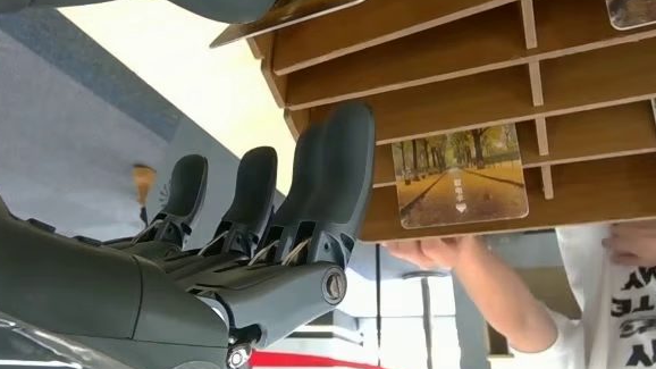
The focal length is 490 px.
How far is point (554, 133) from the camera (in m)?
0.202
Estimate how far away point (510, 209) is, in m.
0.204
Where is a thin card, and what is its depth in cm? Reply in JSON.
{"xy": [459, 174], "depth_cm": 21.5}
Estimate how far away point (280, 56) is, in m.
0.205
